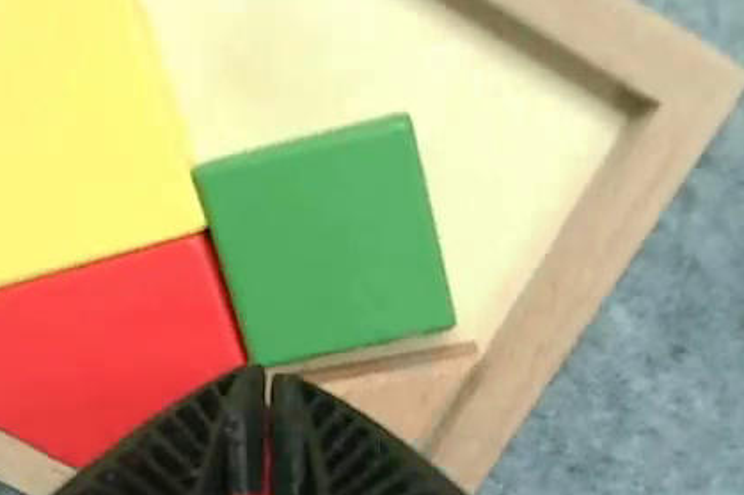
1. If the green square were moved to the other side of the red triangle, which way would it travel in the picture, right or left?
left
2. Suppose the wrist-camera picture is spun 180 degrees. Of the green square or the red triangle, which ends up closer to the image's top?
the red triangle
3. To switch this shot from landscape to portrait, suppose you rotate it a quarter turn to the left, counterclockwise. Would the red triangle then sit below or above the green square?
below
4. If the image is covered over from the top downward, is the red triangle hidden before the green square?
no
